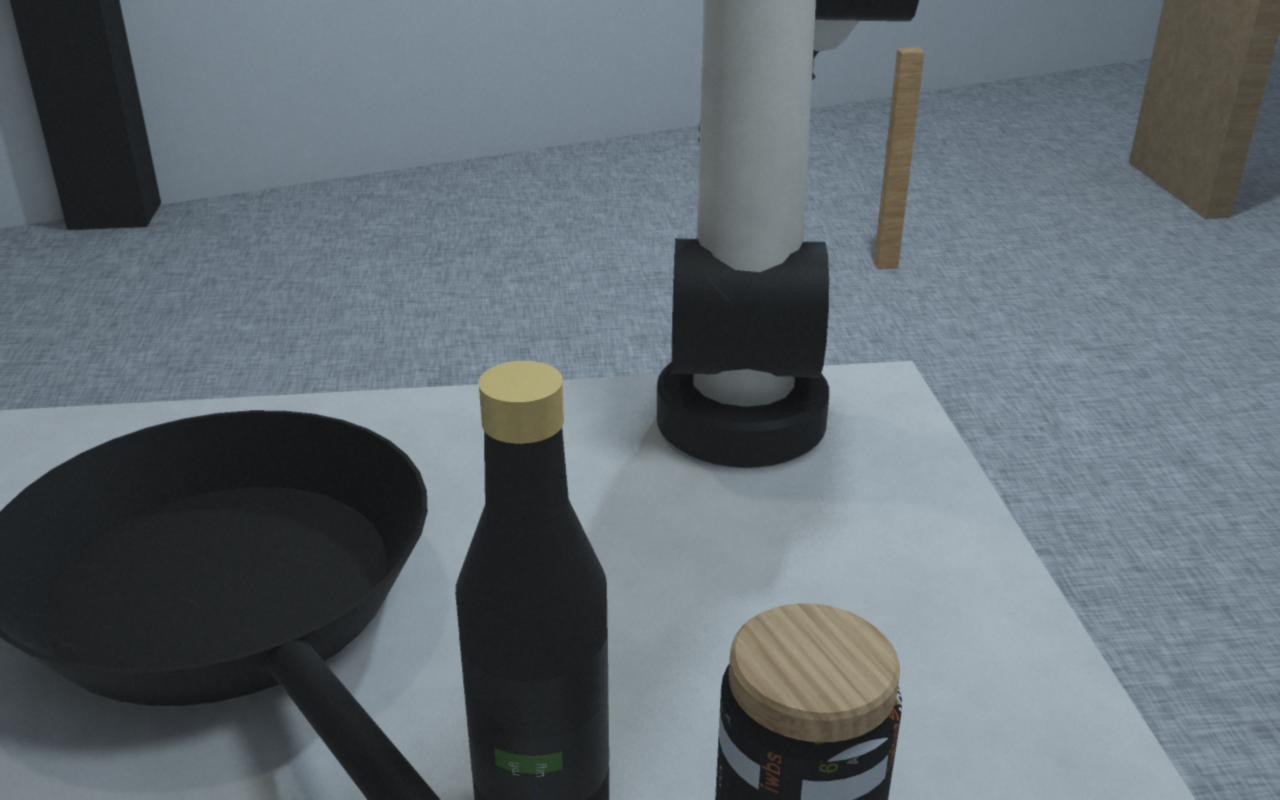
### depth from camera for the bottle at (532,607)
~0.46 m

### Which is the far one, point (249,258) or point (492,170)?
point (492,170)

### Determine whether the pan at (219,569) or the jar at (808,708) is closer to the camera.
the jar

